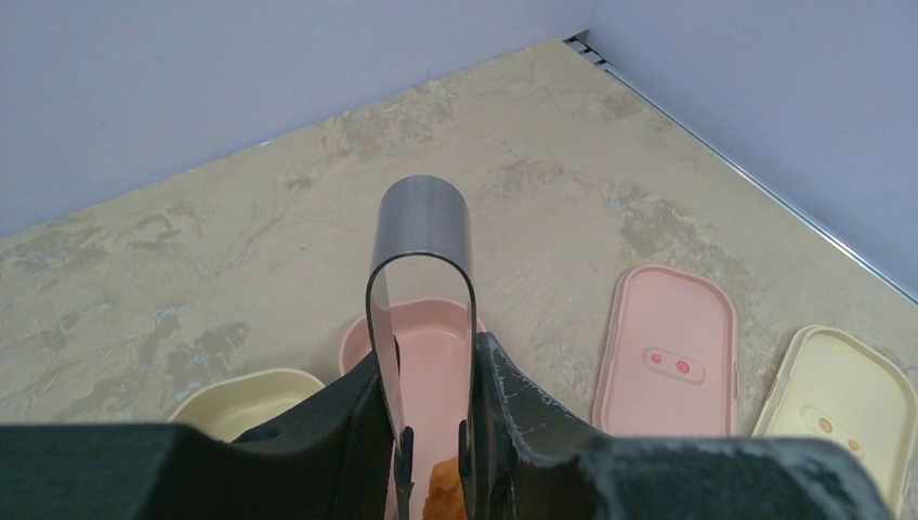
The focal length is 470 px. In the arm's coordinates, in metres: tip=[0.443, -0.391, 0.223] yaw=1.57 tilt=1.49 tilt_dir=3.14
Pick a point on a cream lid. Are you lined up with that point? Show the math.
Cream lid: pixel (839, 406)
Going straight down, the gripper lands at: (430, 480)
Error right in the image ≈ 0.314 m
Error up in the image ≈ 0.058 m
Image right, in the arm's axes = (cos(yaw), sin(yaw)) = (cos(1.57), sin(1.57)) = (0.001, 1.000)
Image up, in the arm's axes = (-sin(yaw), cos(yaw)) = (-1.000, 0.001)
Move = error right × image right + error up × image up = 0.314 × (0.001, 1.000) + 0.058 × (-1.000, 0.001) = (-0.058, 0.314) m
New position = tip + move = (0.443, -0.391) + (-0.058, 0.314) = (0.385, -0.077) m
Length of the move = √((-0.058)² + 0.314²) = 0.319 m
Lined up (within 0.02 m)? 0.319 ≥ 0.02, so no
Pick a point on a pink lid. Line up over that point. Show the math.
Pink lid: pixel (665, 351)
Going straight down, the gripper lands at: (430, 480)
Error right in the image ≈ 0.182 m
Error up in the image ≈ 0.098 m
Image right, in the arm's axes = (cos(yaw), sin(yaw)) = (cos(1.57), sin(1.57)) = (0.001, 1.000)
Image up, in the arm's axes = (-sin(yaw), cos(yaw)) = (-1.000, 0.001)
Move = error right × image right + error up × image up = 0.182 × (0.001, 1.000) + 0.098 × (-1.000, 0.001) = (-0.098, 0.182) m
New position = tip + move = (0.443, -0.391) + (-0.098, 0.182) = (0.345, -0.209) m
Length of the move = √((-0.098)² + 0.182²) = 0.207 m
Lined up already (within 0.02 m)? 0.207 ≥ 0.02, so no
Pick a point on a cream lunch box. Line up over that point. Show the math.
Cream lunch box: pixel (244, 395)
Going straight down, the gripper lands at: (430, 480)
Error right in the image ≈ -0.125 m
Error up in the image ≈ 0.045 m
Image right, in the arm's axes = (cos(yaw), sin(yaw)) = (cos(1.57), sin(1.57)) = (0.001, 1.000)
Image up, in the arm's axes = (-sin(yaw), cos(yaw)) = (-1.000, 0.001)
Move = error right × image right + error up × image up = -0.125 × (0.001, 1.000) + 0.045 × (-1.000, 0.001) = (-0.045, -0.125) m
New position = tip + move = (0.443, -0.391) + (-0.045, -0.125) = (0.398, -0.516) m
Length of the move = √((-0.045)² + (-0.125)²) = 0.133 m
Lined up already (within 0.02 m)? 0.133 ≥ 0.02, so no
